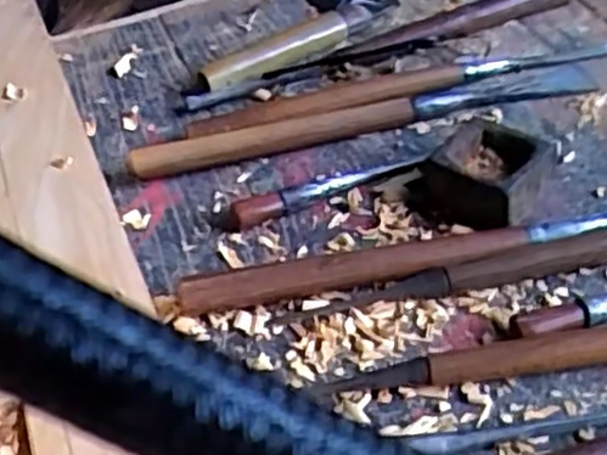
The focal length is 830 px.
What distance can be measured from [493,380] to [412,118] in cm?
17.8

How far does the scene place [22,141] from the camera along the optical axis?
15.70 inches

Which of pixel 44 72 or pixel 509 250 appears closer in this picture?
pixel 509 250

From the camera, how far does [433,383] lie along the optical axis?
0.332 meters

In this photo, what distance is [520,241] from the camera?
37.0 cm

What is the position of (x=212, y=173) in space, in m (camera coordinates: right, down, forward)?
(-0.050, -0.030, 0.454)

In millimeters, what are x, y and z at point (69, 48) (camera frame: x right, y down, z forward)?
(-164, -126, 582)

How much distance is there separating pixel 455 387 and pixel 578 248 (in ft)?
0.285

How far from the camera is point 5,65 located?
44.8cm

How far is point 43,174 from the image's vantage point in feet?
1.231

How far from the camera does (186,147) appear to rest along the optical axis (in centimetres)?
44.7

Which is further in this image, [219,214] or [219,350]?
[219,214]

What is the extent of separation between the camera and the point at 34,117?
41.6 cm

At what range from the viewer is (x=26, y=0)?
51.2 cm

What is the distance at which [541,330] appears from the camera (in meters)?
0.337

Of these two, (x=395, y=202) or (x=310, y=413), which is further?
(x=395, y=202)

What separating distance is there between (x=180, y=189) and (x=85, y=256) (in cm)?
12.3

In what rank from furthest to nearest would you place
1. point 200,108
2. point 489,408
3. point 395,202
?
point 200,108 > point 395,202 > point 489,408

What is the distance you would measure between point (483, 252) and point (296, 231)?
96mm

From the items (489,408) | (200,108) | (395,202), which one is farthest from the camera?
(200,108)

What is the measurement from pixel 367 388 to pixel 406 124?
174 mm

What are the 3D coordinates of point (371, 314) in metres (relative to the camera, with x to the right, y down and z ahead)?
(0.030, 0.038, 0.365)

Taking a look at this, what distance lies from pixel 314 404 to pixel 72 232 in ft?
0.400
